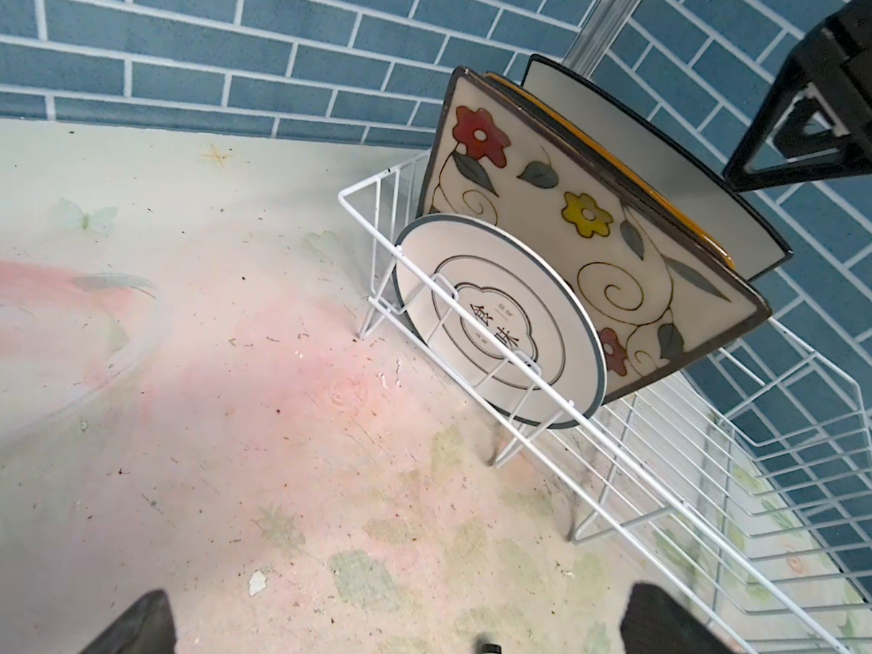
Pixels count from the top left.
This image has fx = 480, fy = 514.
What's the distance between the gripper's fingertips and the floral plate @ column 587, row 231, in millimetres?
262 mm

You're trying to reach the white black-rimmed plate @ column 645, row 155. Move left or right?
Right

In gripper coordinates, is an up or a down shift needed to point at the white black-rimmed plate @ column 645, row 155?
Up

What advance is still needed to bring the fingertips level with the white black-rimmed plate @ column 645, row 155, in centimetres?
28.1 cm

